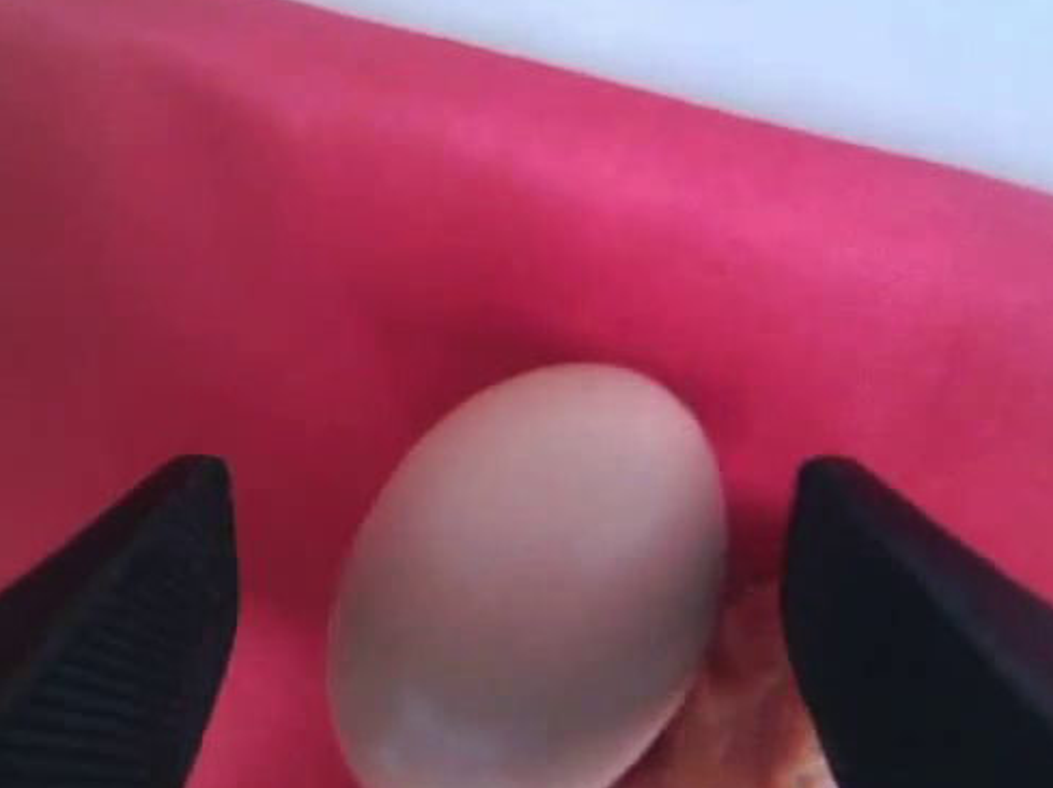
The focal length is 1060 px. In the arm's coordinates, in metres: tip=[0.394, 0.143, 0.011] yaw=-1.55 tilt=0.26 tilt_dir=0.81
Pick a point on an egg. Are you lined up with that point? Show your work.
Egg: at (530, 573)
Spot straight below the gripper: (521, 538)
Gap right in the picture ≈ 0.003 m
Gap up in the picture ≈ 0.003 m
Picture right, in the arm's axes = (cos(yaw), sin(yaw)) = (cos(-1.55), sin(-1.55)) = (0.021, -1.000)
Picture up, in the arm's axes = (-sin(yaw), cos(yaw)) = (1.000, 0.021)
Move = gap right · picture right + gap up · picture up = 0.003 · (0.021, -1.000) + 0.003 · (1.000, 0.021) = (0.003, -0.003) m
Goal = tip + move = (0.394, 0.143) + (0.003, -0.003) = (0.397, 0.140) m
Distance to move = √(0.003² + (-0.003)²) = 0.004 m
Lined up (within 0.02 m)? 0.004 < 0.02, so yes
